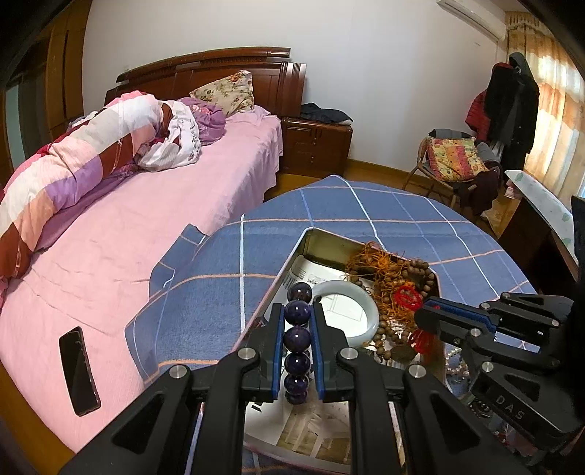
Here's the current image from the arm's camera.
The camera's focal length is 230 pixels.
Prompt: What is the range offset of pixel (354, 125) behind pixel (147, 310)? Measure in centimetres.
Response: 155.3 cm

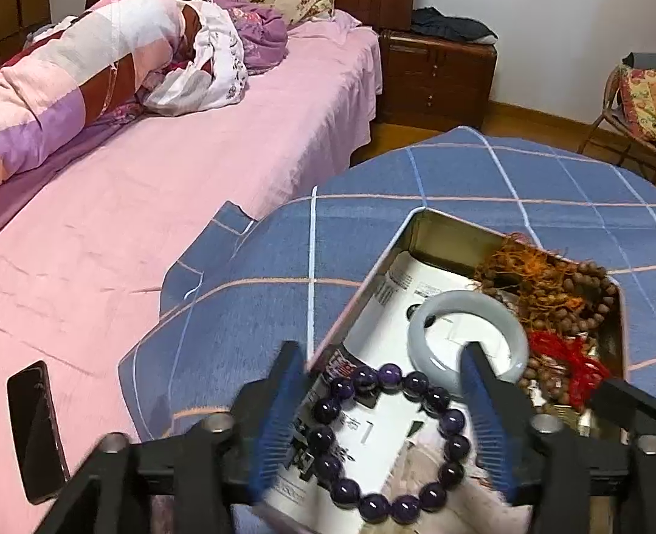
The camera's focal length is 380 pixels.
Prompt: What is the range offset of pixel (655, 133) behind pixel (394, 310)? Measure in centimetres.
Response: 69.2 cm

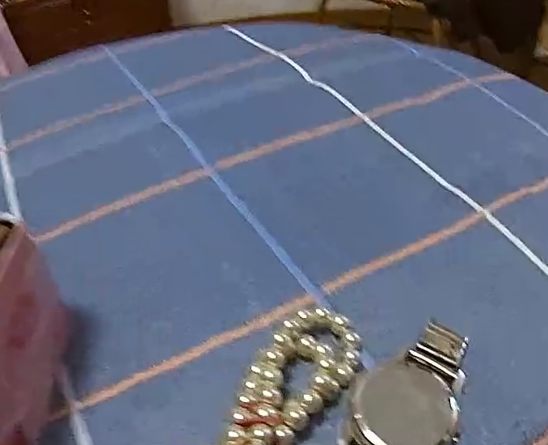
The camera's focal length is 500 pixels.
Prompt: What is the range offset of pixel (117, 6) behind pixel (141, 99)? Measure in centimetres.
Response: 119.7 cm

